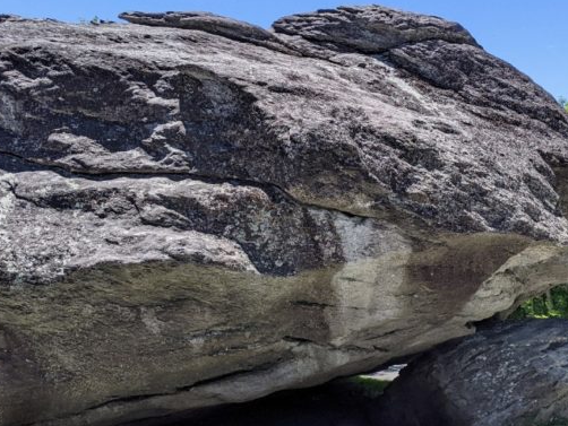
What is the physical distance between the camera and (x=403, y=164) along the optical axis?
10.9 meters

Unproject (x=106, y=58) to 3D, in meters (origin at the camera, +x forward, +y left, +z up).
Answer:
(11.14, 2.40, 2.11)

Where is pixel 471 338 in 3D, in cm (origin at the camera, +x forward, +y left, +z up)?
(1381, -316, -211)

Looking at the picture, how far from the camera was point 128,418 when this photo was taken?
38.9ft

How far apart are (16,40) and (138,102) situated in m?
1.94

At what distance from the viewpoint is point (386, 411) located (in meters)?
14.6

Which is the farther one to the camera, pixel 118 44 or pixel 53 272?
pixel 118 44

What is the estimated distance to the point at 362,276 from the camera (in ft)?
35.7

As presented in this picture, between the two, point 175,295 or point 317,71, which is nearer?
point 175,295

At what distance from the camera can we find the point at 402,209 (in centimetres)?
1057

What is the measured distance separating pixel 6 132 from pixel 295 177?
12.6ft

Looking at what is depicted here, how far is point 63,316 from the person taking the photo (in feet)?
32.5

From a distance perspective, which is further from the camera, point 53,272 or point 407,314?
point 407,314

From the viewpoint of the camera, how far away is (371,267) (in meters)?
10.8

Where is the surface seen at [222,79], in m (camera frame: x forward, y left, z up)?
(11.08, 0.83, 1.82)

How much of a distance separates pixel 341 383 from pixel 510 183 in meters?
7.31

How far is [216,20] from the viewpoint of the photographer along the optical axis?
13059 millimetres

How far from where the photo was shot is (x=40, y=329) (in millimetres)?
10018

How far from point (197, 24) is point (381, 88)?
314cm

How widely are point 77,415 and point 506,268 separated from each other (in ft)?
21.3

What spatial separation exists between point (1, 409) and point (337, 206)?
489cm
